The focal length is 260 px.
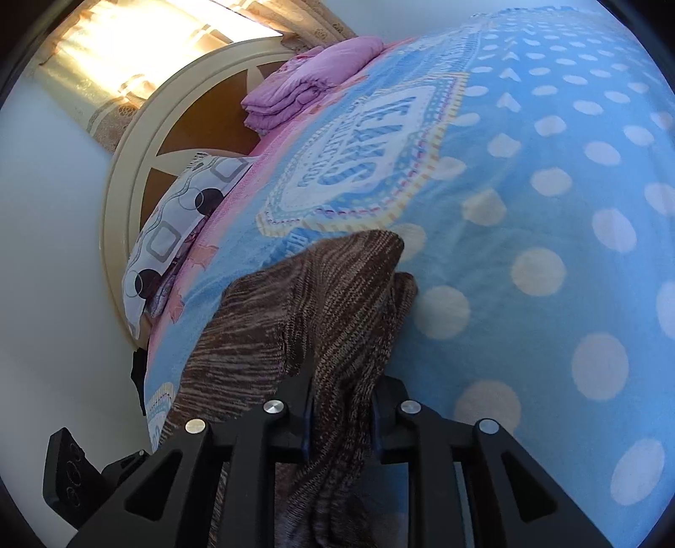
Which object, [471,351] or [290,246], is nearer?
[471,351]

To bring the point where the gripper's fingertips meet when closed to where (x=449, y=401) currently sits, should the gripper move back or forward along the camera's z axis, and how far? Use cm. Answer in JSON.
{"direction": "back", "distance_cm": 2.6}

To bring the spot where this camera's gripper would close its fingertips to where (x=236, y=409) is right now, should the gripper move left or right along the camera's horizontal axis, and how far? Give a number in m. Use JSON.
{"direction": "left", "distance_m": 0.058}

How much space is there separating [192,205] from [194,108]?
0.576 m

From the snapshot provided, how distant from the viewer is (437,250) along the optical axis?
0.145 m

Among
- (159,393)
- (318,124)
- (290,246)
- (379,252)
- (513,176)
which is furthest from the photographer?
(318,124)

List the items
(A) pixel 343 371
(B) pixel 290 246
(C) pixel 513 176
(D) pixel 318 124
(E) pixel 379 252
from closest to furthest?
(A) pixel 343 371 < (E) pixel 379 252 < (C) pixel 513 176 < (B) pixel 290 246 < (D) pixel 318 124

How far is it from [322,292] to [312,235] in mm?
138

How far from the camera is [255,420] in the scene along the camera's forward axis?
70mm

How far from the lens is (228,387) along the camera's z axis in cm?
13.2

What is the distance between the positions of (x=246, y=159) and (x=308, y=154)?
1.198 ft

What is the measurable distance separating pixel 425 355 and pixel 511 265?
2.59 inches

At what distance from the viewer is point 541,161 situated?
122mm

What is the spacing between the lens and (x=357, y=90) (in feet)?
1.482

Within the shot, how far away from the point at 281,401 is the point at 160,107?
46.44 inches

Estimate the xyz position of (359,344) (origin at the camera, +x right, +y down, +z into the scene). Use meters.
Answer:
(0.007, 0.020, 0.092)

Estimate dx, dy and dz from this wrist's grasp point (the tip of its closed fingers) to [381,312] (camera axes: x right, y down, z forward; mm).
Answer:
(15, -27, -27)

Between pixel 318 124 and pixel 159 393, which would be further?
pixel 318 124

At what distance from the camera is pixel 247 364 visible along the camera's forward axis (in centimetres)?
13.1

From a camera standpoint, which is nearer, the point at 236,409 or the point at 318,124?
the point at 236,409

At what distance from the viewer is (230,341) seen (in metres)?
0.151

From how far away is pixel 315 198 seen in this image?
11.21 inches

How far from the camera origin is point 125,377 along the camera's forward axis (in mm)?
754

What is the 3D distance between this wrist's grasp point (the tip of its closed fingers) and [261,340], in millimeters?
44

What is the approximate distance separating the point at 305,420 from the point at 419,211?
0.149 meters

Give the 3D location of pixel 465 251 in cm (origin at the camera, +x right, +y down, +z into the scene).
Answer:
(7.1, -2.1, 13.4)

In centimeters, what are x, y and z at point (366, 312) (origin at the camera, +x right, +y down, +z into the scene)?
(1.0, 0.9, 9.7)
